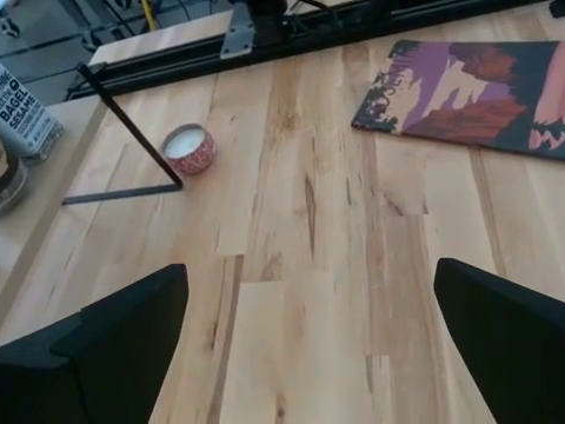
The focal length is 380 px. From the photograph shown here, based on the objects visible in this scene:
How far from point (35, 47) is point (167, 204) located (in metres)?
3.275

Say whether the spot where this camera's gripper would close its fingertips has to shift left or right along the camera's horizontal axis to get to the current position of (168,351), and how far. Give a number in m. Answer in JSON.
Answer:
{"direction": "left", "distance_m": 0.037}

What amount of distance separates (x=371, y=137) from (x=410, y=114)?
4.8cm

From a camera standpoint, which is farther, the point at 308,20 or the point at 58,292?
the point at 308,20

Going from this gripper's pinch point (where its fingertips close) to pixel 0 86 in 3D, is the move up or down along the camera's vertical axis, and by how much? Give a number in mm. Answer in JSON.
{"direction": "up", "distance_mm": 114}

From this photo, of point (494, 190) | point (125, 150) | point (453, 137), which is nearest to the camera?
point (494, 190)

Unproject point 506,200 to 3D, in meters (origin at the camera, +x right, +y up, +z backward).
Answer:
(0.199, 0.010, -0.338)

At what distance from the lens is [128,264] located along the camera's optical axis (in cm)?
42.5

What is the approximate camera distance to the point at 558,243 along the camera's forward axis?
0.304 m

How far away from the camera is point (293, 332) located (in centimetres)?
32.6

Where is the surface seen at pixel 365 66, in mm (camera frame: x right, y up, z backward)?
(109, 191, -504)

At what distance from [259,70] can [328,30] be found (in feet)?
0.374

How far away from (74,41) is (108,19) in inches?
18.13

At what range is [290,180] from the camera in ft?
1.397

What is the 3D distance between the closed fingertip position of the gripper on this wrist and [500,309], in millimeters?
47

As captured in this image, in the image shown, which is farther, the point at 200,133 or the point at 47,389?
the point at 200,133

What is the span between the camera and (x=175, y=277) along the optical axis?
0.320 feet

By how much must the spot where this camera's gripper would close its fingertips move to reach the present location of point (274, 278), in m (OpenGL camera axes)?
(-0.017, -0.043, -0.252)

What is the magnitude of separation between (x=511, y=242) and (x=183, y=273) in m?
0.303

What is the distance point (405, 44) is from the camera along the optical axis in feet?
1.616

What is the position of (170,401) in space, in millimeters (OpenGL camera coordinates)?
(-96, -162, -323)

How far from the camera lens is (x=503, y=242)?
317mm

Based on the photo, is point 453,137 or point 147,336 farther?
point 453,137

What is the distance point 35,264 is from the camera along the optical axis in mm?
471

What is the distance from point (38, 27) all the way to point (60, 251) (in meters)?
3.511

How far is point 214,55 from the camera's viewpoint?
617 millimetres

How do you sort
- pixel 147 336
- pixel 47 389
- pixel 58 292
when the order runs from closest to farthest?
pixel 47 389 → pixel 147 336 → pixel 58 292
